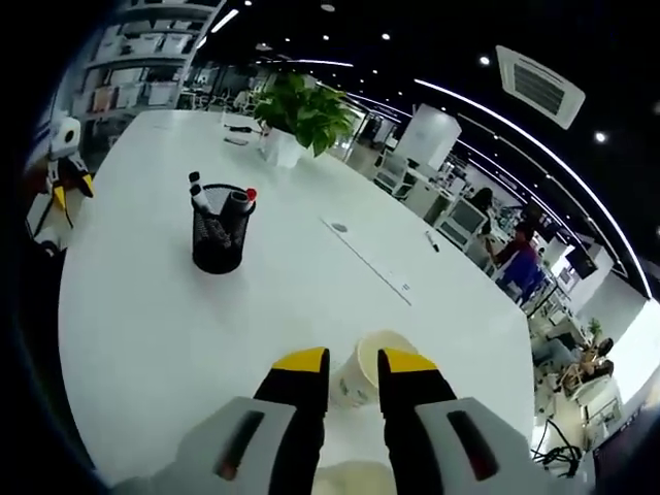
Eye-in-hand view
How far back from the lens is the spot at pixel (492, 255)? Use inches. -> Approximately 82 inches.
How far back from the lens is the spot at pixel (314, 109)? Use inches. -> Approximately 22 inches.
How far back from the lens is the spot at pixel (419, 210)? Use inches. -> Approximately 118 inches.
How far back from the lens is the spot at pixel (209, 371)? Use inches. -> Approximately 7 inches.
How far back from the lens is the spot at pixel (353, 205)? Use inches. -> Approximately 28 inches.
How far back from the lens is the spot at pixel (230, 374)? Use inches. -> Approximately 7 inches.
